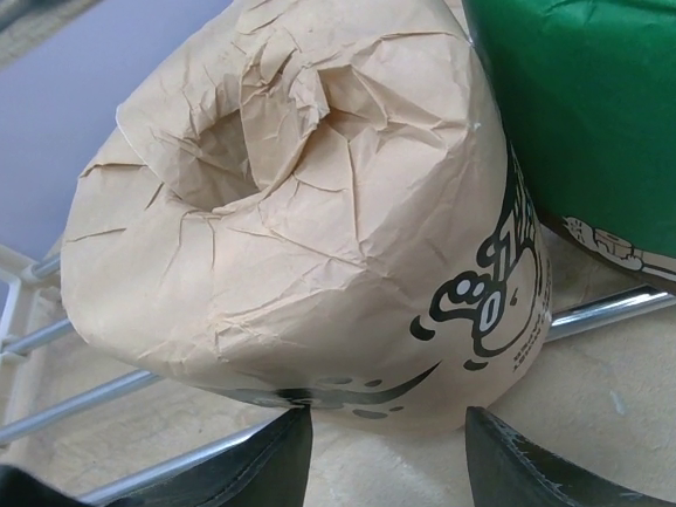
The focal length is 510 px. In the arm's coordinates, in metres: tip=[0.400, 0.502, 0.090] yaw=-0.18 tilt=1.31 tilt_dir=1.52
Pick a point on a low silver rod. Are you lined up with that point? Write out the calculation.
Low silver rod: at (41, 422)
Where the gripper would land, going straight down: (384, 412)
Gap right in the image ≈ -0.230 m
Gap up in the image ≈ 0.039 m
Image right, in the arm's axes = (cos(yaw), sin(yaw)) = (cos(-0.18), sin(-0.18)) = (0.984, -0.179)
Image up, in the arm's axes = (-sin(yaw), cos(yaw)) = (0.179, 0.984)
Move = gap right × image right + gap up × image up = -0.230 × (0.984, -0.179) + 0.039 × (0.179, 0.984) = (-0.219, 0.080) m
Goal = tip + move = (0.400, 0.502) + (-0.219, 0.080) = (0.181, 0.582) m
Length of the move = √((-0.219)² + 0.080²) = 0.233 m
Lined up (within 0.02 m)? 0.233 ≥ 0.02, so no
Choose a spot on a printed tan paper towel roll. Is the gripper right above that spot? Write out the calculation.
Printed tan paper towel roll: at (305, 262)
Where the gripper would land, going straight down: (384, 412)
Gap right in the image ≈ 0.014 m, ignoring height (the point only appears left of the landing spot because of the viewpoint)
Gap up in the image ≈ 0.008 m
Image right, in the arm's axes = (cos(yaw), sin(yaw)) = (cos(-0.18), sin(-0.18)) = (0.984, -0.179)
Image up, in the arm's axes = (-sin(yaw), cos(yaw)) = (0.179, 0.984)
Move = gap right × image right + gap up × image up = 0.014 × (0.984, -0.179) + 0.008 × (0.179, 0.984) = (0.015, 0.005) m
Goal = tip + move = (0.400, 0.502) + (0.015, 0.005) = (0.415, 0.507) m
Length of the move = √(0.015² + 0.005²) = 0.016 m
Lined up (within 0.02 m)? 0.016 < 0.02, so yes
